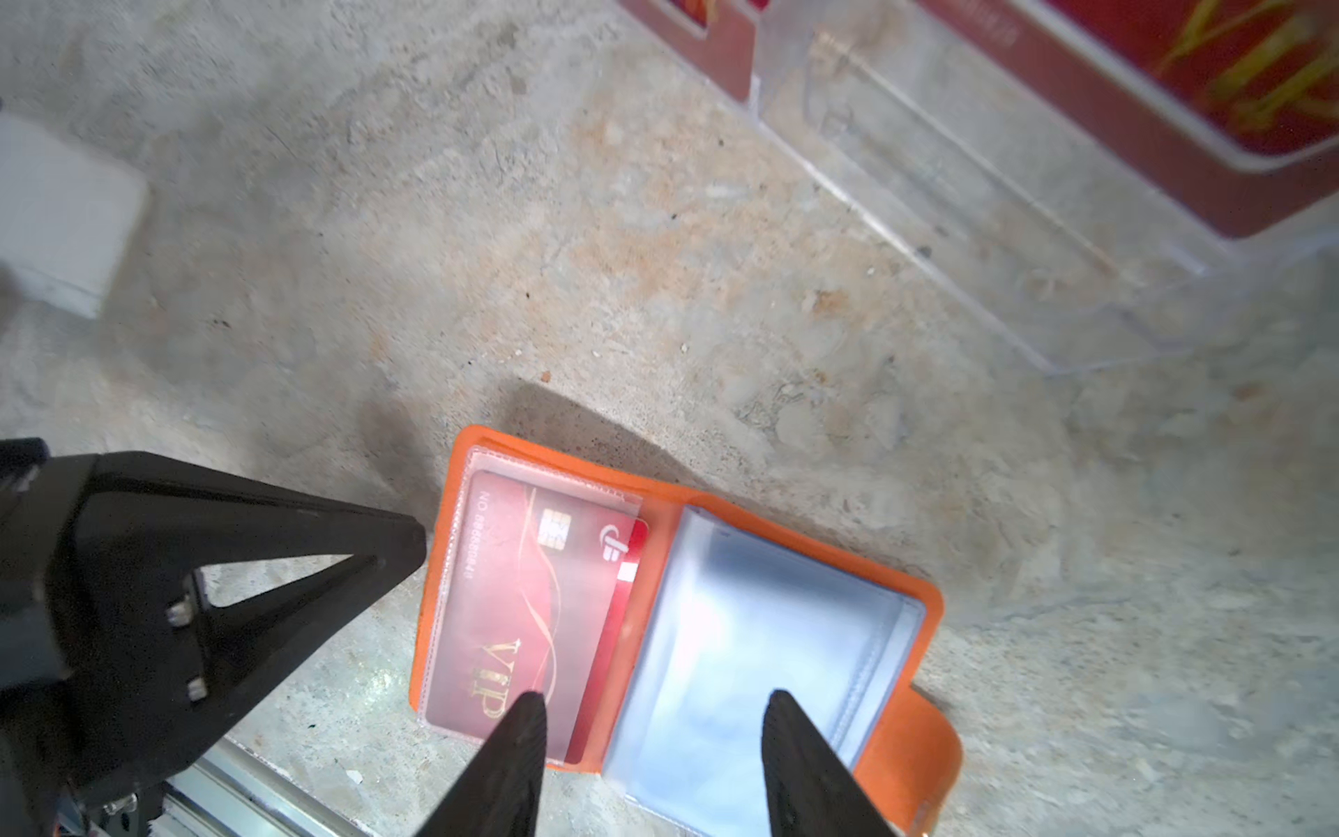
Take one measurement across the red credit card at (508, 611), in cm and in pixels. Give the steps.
Physical size ~ 4.9 cm
Edges: (448, 595), (600, 637)
Size in the image = sqrt((600 - 448)**2 + (637 - 595)**2) = 158 px
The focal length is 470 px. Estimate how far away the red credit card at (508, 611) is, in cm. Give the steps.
Depth = focal length * physical size / size in the image = 470 * 4.9 / 158 = 14.6 cm
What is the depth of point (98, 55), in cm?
18.7
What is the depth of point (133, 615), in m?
0.10
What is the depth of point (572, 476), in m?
0.14
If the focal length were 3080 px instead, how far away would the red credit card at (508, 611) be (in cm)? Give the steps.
Depth = focal length * physical size / size in the image = 3080 * 4.9 / 158 = 95.5 cm
